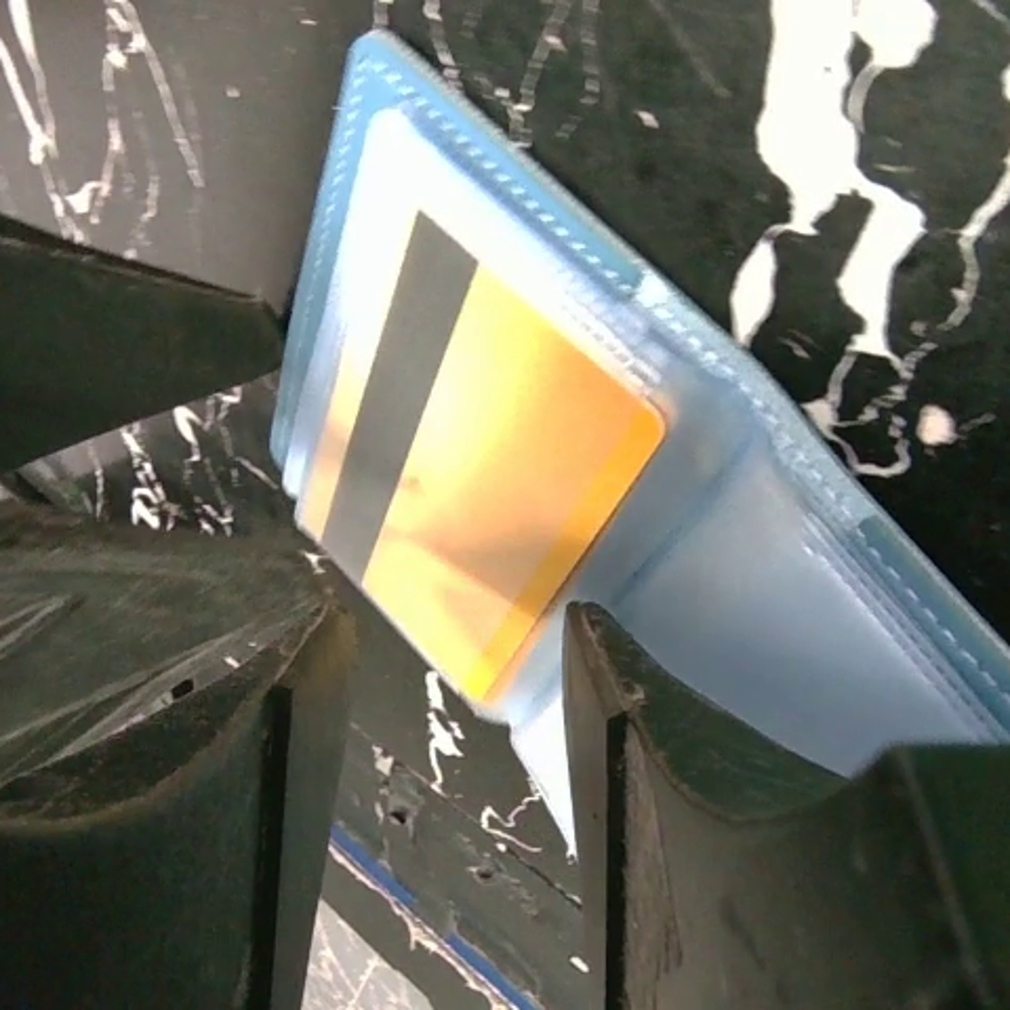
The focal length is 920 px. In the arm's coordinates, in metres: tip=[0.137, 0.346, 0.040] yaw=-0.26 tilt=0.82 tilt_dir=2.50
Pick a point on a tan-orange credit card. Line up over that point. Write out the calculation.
Tan-orange credit card: at (489, 440)
Spot straight below the gripper: (519, 578)
Offset right in the image ~ -0.008 m
Offset up in the image ~ 0.025 m
Image right, in the arm's axes = (cos(yaw), sin(yaw)) = (cos(-0.26), sin(-0.26)) = (0.966, -0.257)
Image up, in the arm's axes = (-sin(yaw), cos(yaw)) = (0.257, 0.966)
Move = offset right * image right + offset up * image up = -0.008 * (0.966, -0.257) + 0.025 * (0.257, 0.966) = (-0.001, 0.026) m
New position = tip + move = (0.137, 0.346) + (-0.001, 0.026) = (0.136, 0.372) m
Distance to move = sqrt((-0.001)**2 + 0.026**2) = 0.026 m
Already lined up (within 0.02 m)? 0.026 >= 0.02, so no
